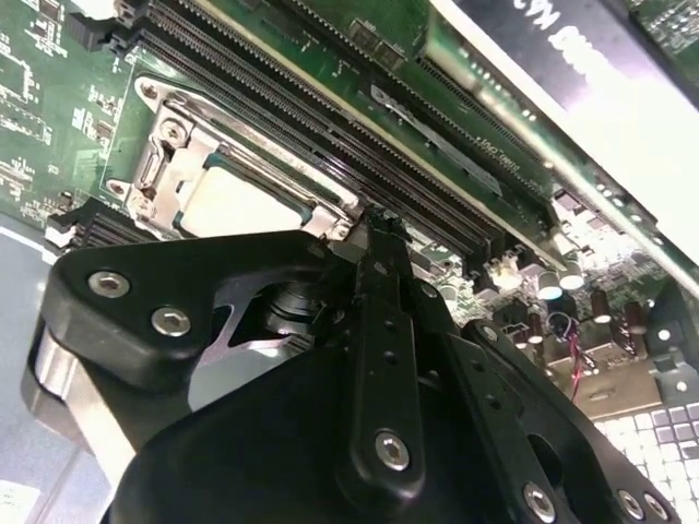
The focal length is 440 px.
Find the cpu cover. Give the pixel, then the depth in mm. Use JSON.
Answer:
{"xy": [165, 164], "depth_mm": 156}

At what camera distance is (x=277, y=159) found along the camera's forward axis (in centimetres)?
15.1

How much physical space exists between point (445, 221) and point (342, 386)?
9.9 centimetres

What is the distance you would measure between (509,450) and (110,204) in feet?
0.605

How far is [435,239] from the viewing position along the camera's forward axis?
0.536 feet

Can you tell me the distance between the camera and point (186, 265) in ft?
0.274

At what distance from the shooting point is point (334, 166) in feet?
0.487

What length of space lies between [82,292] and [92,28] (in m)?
0.081

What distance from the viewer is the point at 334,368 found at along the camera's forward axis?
3.23 inches

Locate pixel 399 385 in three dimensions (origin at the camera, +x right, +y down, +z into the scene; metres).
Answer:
(0.009, 0.022, 0.075)

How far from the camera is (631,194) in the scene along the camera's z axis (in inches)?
2.39

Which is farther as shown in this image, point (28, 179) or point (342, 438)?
point (28, 179)

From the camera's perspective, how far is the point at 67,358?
6.9 cm

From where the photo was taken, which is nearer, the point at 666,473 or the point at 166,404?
the point at 166,404

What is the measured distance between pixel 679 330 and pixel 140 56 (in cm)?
21.4

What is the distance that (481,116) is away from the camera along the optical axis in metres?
0.127

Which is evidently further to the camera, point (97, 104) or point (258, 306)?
point (97, 104)

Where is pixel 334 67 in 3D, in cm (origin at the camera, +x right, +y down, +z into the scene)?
(-0.3, -4.7, 10.6)
